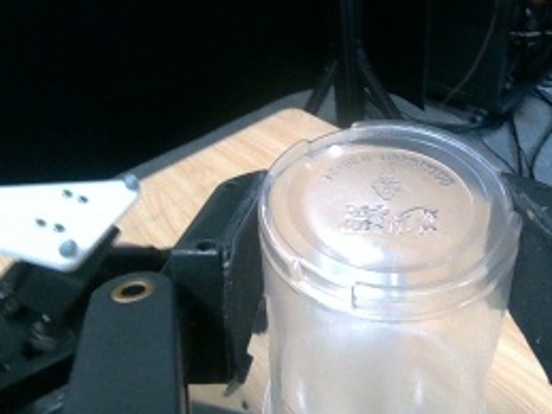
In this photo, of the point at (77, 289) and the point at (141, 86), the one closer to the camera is the point at (77, 289).
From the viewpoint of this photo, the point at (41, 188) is 0.7 feet away.
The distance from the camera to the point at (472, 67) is 4.9 feet.
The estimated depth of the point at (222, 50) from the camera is 4.4 feet.
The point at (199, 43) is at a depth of 4.2 feet.
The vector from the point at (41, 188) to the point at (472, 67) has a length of 5.1 feet.
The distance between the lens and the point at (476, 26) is 4.6 feet.
